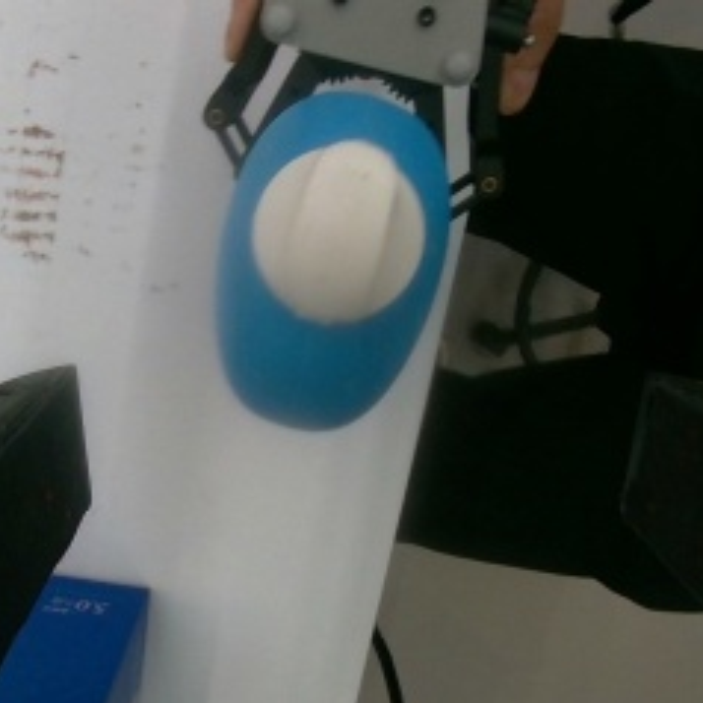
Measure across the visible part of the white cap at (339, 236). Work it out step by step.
Real size ≈ 4.5 cm
Edges: (291, 163), (386, 306)
Apparent size = √((386 - 291)² + (306 - 163)²) = 172 px
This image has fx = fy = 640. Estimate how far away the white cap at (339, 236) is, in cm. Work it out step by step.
Distance = focal length × real size / apparent size = 640 × 4.5 / 172 = 16.7 cm
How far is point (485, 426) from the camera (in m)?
0.523
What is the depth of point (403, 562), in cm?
120.5
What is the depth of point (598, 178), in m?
0.485
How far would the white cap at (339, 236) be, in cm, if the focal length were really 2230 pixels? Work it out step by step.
Distance = focal length × real size / apparent size = 2230 × 4.5 / 172 = 58.3 cm
